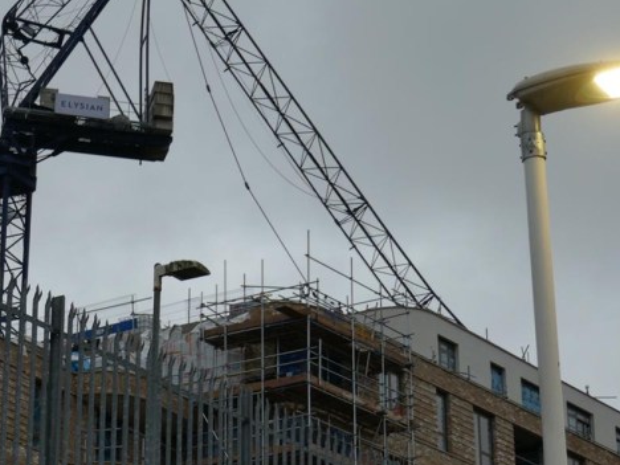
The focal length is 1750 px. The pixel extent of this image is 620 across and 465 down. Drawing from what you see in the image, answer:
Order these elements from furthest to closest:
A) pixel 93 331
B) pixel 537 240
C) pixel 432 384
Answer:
1. pixel 432 384
2. pixel 93 331
3. pixel 537 240

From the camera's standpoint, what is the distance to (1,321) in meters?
12.6

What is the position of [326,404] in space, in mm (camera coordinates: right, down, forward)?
(545, 5693, 57837)

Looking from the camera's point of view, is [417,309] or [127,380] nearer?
[127,380]

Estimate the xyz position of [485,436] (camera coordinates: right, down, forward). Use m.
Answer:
(6.06, 7.05, 60.62)

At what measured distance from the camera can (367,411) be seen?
56905mm

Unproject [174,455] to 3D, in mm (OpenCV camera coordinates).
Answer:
(-1116, 1828, 14339)

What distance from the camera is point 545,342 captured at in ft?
35.1

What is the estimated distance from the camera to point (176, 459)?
14176 millimetres

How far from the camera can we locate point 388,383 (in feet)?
194

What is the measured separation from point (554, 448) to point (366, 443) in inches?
1738

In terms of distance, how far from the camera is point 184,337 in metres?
60.3

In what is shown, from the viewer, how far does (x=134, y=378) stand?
1395 centimetres

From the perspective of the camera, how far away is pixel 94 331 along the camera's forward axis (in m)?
13.4

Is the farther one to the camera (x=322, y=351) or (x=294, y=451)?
(x=322, y=351)

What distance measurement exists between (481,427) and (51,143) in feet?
71.6

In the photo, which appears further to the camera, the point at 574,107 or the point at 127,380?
the point at 127,380

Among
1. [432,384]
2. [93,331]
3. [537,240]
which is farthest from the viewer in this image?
[432,384]

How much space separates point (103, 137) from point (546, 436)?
196 ft

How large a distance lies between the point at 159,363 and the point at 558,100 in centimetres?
457

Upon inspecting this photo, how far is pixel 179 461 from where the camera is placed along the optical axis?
14.1m

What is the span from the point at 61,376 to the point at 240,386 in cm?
317

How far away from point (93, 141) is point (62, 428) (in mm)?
57398
